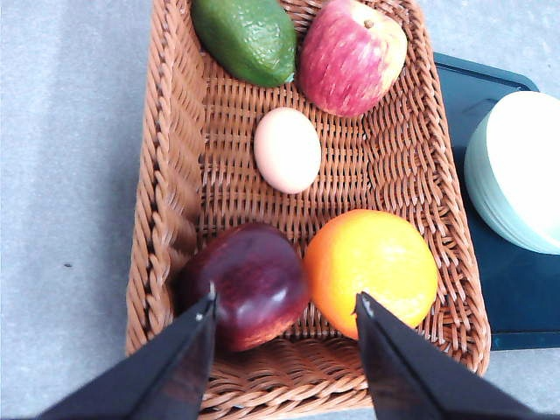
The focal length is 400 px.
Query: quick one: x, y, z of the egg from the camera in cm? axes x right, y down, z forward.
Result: (-0.3, -4.1, 24.9)
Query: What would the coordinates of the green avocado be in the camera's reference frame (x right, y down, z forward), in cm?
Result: (-2.7, -11.1, 25.3)
